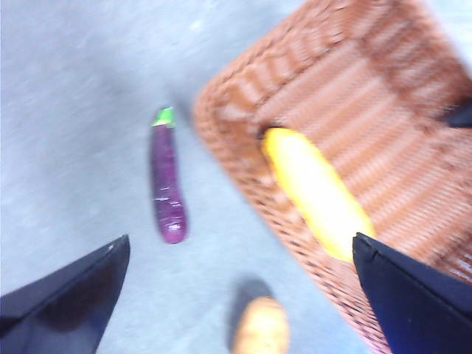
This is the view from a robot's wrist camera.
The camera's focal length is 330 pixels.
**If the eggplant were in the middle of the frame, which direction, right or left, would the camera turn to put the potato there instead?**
Right.

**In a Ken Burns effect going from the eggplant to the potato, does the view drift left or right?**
Right.

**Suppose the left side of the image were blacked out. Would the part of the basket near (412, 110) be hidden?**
No.

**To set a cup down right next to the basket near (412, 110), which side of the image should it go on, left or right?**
Right.

